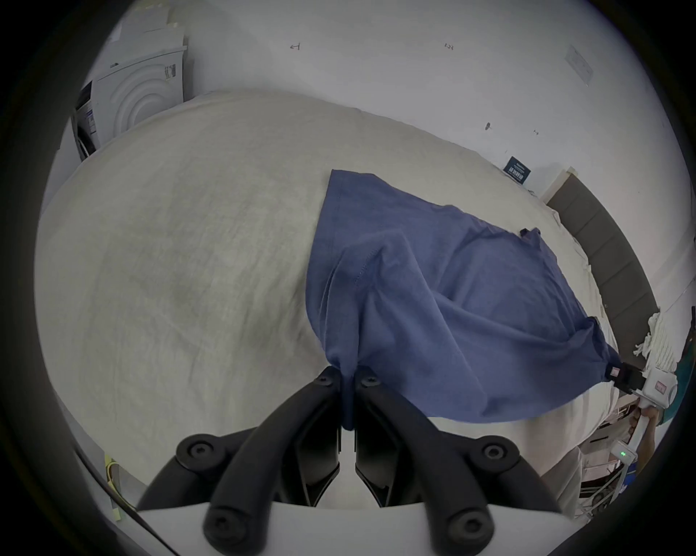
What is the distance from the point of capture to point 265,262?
0.19 meters

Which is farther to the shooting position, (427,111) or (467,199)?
(427,111)

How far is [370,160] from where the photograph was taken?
35.1 cm

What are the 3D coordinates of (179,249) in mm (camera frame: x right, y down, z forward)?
(-182, -31, 172)

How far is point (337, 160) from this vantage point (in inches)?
12.67

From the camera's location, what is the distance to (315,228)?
22.7 centimetres

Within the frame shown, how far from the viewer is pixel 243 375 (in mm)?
135

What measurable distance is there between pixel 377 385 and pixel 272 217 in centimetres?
20.9

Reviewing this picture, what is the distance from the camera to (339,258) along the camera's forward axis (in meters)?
0.20

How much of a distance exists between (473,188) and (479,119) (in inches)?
25.58

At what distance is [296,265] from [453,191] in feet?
1.24

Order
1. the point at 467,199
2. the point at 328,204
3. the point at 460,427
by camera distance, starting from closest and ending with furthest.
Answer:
the point at 460,427 < the point at 328,204 < the point at 467,199

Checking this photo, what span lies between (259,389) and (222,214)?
19.7cm

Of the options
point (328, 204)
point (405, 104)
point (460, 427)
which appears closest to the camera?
point (460, 427)

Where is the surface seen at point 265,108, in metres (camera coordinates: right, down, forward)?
(-0.253, -0.522, 0.452)

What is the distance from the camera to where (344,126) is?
0.45 meters

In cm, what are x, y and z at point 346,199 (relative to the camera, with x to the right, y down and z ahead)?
(-0.3, -10.5, 25.9)

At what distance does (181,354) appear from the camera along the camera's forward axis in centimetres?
12.7

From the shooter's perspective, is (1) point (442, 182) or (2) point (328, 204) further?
(1) point (442, 182)

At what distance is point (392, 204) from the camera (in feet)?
0.89

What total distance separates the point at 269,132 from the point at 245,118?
152 millimetres

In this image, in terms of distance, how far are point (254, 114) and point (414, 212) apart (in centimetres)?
51.3

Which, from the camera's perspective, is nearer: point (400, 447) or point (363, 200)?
point (400, 447)
